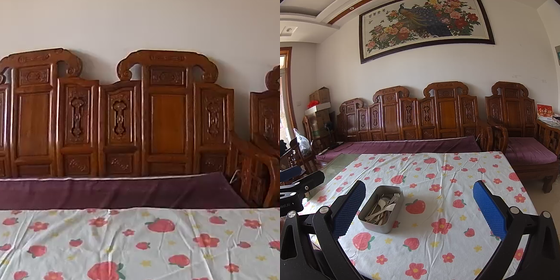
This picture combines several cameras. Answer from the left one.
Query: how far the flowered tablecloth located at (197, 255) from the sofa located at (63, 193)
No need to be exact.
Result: The straight-line distance between the flowered tablecloth located at (197, 255) and the sofa located at (63, 193) is 0.8 meters.
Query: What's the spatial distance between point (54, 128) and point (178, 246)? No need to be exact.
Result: Point (178, 246) lies at a distance from point (54, 128) of about 1.0 meters.
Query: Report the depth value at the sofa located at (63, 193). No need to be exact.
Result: The sofa located at (63, 193) has a depth from the camera of 1.3 meters.
